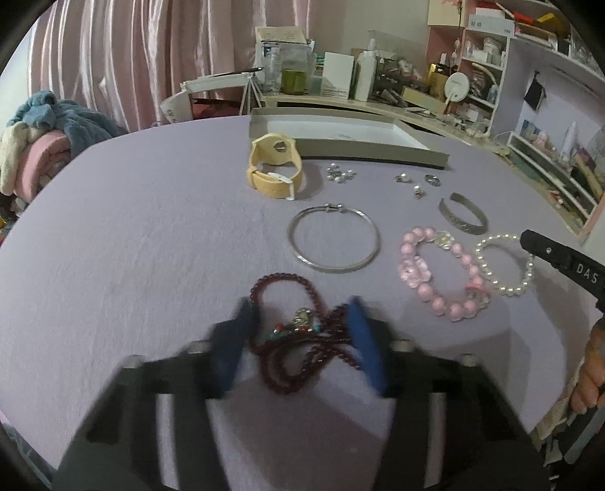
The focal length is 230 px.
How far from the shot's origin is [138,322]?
4.40 inches

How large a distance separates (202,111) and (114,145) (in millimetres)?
397

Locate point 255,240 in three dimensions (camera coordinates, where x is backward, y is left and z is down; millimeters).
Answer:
(-168, 34, -4)

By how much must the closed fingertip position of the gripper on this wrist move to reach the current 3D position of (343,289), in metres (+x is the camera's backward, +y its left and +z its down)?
(-0.013, -0.026, -0.008)

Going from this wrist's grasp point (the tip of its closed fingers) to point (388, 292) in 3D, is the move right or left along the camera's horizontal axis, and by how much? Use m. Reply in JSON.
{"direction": "right", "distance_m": 0.057}

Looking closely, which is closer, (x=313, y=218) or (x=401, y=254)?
(x=401, y=254)

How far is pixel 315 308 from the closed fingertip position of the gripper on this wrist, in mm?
9

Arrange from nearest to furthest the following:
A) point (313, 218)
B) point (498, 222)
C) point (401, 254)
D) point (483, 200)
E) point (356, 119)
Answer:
1. point (401, 254)
2. point (313, 218)
3. point (498, 222)
4. point (483, 200)
5. point (356, 119)

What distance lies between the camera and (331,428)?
0.084 meters

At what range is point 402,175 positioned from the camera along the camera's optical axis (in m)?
0.250

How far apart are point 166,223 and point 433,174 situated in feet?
1.104

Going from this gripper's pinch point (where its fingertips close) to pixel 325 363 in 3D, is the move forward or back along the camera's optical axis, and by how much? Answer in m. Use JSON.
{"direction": "back", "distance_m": 0.022}

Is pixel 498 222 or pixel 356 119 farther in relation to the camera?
pixel 356 119

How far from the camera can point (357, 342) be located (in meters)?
0.097

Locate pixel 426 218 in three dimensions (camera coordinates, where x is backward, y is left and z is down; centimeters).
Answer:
(-20.6, -12.4, -2.8)

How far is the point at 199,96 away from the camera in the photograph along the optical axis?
0.834 meters

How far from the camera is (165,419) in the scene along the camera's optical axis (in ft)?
0.248

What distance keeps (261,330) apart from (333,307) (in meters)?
0.044

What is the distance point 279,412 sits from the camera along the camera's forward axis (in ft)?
0.293

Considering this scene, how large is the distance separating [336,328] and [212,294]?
0.076 metres

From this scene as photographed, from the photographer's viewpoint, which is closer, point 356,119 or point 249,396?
point 249,396

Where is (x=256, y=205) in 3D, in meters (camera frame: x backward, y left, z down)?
(-0.198, 0.040, -0.036)

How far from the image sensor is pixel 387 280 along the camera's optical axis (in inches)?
5.90

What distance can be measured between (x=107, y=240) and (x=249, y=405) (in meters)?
0.183

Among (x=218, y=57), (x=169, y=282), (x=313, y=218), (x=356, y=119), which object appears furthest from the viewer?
(x=218, y=57)

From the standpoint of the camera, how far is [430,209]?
21.8 cm

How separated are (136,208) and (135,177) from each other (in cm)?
8.2
